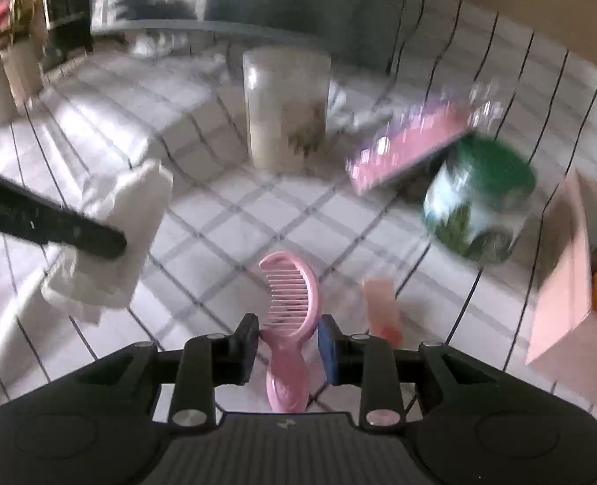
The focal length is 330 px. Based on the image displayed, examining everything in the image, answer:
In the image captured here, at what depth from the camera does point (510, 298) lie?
0.709 feet

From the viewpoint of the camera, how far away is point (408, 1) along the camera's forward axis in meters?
0.319

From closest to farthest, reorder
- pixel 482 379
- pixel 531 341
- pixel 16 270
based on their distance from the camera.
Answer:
1. pixel 482 379
2. pixel 531 341
3. pixel 16 270

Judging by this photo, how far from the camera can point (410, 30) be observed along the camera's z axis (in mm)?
337

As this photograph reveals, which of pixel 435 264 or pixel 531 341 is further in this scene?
pixel 435 264

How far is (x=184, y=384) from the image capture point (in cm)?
6.6

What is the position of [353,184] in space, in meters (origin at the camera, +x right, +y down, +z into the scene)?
(0.050, -0.054, 0.298)

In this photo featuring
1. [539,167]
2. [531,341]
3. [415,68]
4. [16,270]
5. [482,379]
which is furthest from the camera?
[415,68]

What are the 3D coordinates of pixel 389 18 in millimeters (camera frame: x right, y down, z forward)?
(82, -198, 236)

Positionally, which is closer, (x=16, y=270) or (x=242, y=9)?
(x=16, y=270)

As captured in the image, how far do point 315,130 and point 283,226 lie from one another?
0.298 feet

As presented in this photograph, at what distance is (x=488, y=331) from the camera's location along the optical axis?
19.8 cm

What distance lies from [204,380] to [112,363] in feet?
0.085

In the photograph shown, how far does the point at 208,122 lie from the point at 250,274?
17.9 cm

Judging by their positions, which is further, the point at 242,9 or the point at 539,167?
the point at 242,9

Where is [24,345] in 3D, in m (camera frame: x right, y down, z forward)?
(-0.193, 0.073, 0.165)

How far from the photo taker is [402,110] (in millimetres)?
330

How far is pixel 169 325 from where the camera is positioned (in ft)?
0.636

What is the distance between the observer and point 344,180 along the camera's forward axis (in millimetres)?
302

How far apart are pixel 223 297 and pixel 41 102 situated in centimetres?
61.5

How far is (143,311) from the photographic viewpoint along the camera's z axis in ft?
0.655

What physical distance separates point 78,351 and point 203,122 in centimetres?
24.3

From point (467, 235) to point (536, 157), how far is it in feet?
0.592
